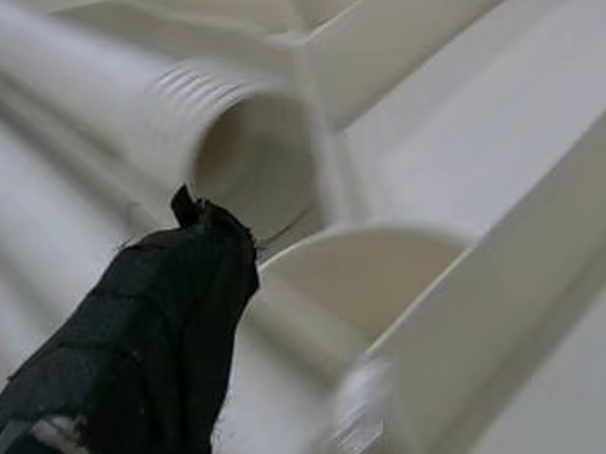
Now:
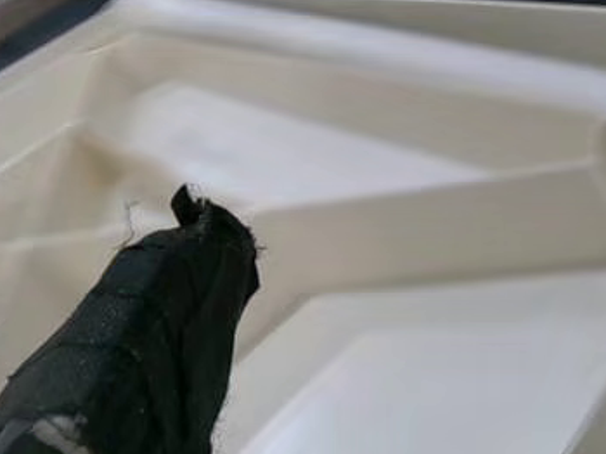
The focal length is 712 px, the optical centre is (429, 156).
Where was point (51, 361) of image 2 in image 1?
on the gripper
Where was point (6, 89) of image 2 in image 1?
out of view
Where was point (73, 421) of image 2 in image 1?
on the gripper
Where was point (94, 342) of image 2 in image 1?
on the gripper
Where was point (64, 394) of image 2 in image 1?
on the gripper
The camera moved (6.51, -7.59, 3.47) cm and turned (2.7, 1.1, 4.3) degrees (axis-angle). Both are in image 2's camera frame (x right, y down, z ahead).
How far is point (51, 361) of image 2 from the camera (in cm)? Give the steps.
In image 1: it moves with the camera, so can't triangulate
Depth ≈ 6.6 cm
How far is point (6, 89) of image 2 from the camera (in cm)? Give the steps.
In image 1: out of view, so can't triangulate
Depth ≈ 36.0 cm
